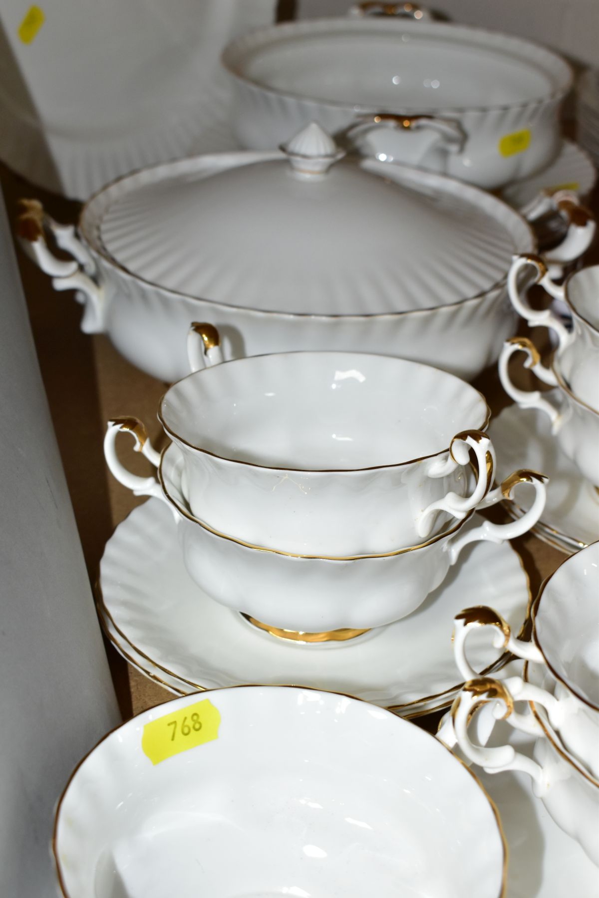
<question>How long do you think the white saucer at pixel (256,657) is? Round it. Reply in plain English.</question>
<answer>That's around 17 centimeters.</answer>
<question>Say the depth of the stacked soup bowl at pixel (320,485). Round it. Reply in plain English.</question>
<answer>49 centimeters from the camera.</answer>
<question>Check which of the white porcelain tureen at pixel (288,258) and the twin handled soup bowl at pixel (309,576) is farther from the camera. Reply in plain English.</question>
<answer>The white porcelain tureen sits farther back.</answer>
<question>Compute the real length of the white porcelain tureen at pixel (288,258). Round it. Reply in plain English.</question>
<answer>Roughly 25 centimeters.</answer>
